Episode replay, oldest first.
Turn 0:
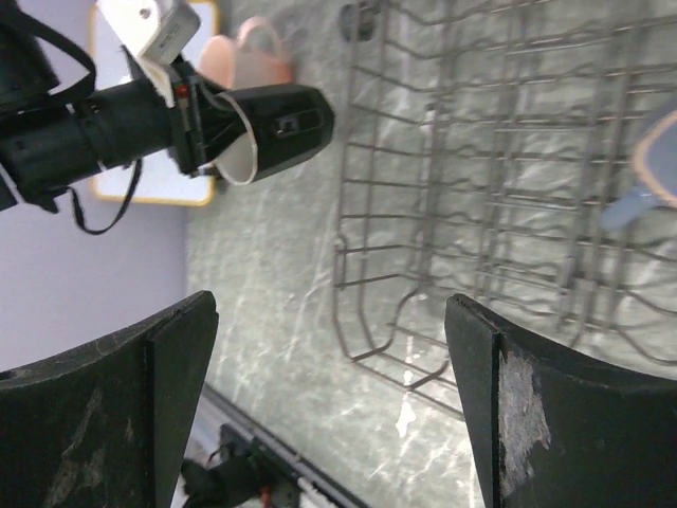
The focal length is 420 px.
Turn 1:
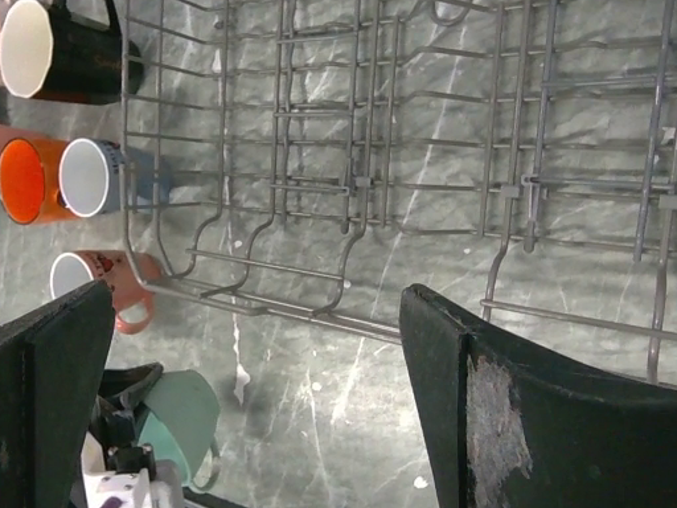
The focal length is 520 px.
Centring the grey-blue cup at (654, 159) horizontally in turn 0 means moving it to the left.
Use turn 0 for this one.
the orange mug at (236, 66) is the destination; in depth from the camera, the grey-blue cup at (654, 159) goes farther
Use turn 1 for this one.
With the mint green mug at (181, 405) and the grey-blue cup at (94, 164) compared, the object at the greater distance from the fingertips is the grey-blue cup.
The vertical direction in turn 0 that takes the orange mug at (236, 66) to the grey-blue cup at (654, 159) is down.
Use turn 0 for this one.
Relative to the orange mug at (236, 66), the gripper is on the right.
